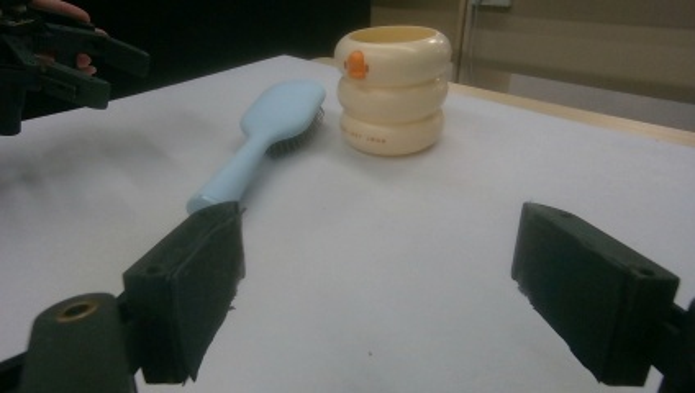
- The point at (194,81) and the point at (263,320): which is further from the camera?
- The point at (194,81) is the farther one.
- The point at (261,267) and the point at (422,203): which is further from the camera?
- The point at (422,203) is the farther one.
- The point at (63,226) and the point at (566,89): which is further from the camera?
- The point at (566,89) is the farther one.
